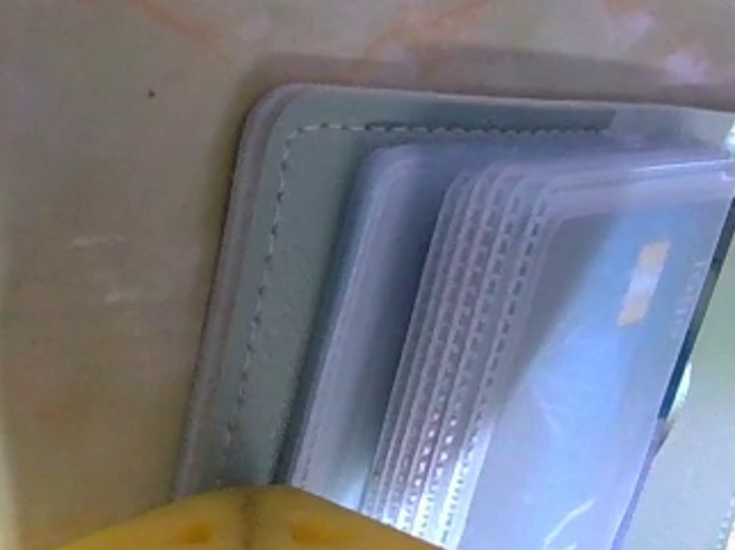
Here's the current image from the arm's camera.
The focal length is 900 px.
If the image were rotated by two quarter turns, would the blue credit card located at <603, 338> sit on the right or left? Left.
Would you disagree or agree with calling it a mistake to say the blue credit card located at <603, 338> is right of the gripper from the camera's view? Disagree.
